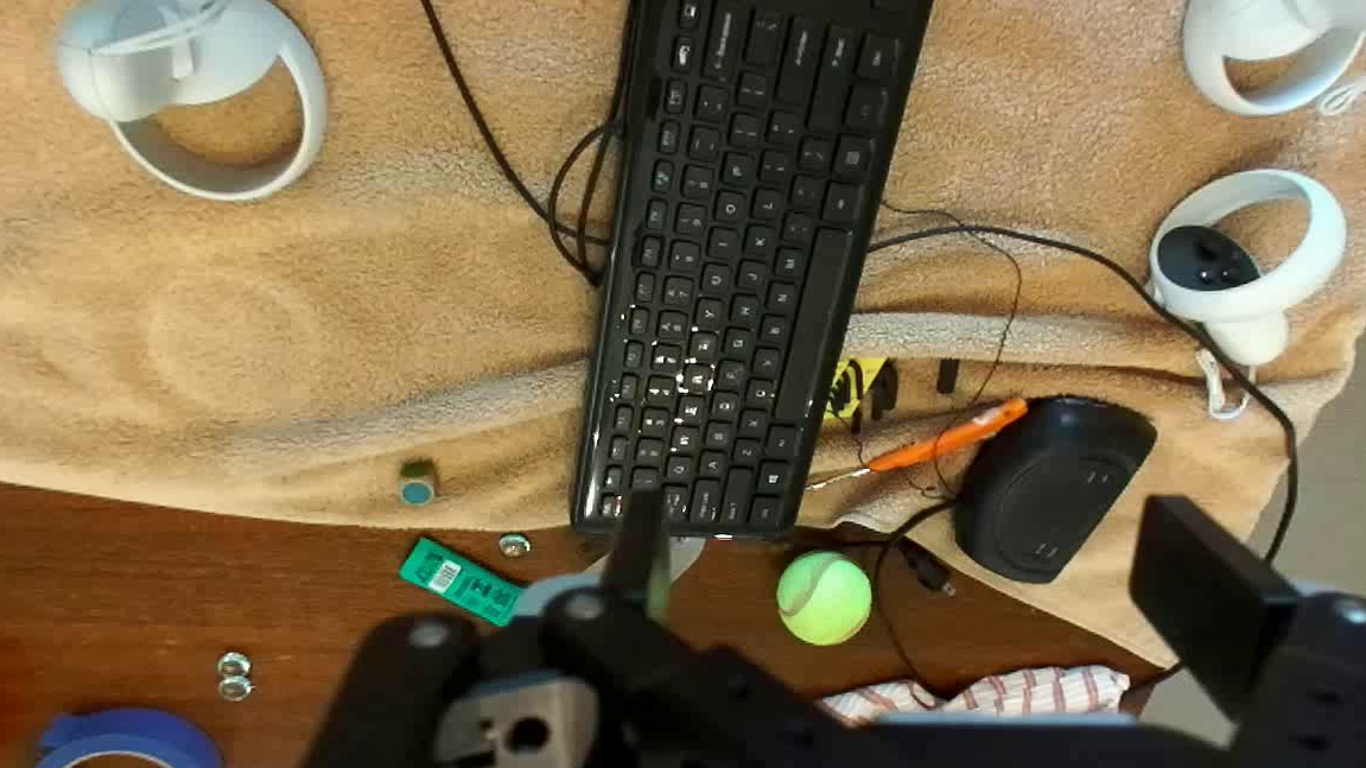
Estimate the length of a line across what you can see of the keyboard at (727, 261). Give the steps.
Real span ≈ 13.4 cm
Edges: (613, 247), (858, 278)
Span in the image = sqrt((858 - 613)^2 + (278 - 247)^2) = 247 px
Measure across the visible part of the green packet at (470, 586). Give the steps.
Real span ≈ 7.5 cm
Edges: (409, 555), (514, 608)
Span in the image = sqrt((514 - 409)^2 + (608 - 555)^2) = 118 px
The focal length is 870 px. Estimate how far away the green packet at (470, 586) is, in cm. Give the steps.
Depth = focal length * real span / span in the image = 870 * 7.5 / 118 = 55.3 cm
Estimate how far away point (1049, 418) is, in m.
0.547
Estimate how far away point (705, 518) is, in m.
0.525
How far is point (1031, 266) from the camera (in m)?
0.517
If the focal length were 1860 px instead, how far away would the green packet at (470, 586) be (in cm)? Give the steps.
Depth = focal length * real span / span in the image = 1860 * 7.5 / 118 = 118.2 cm
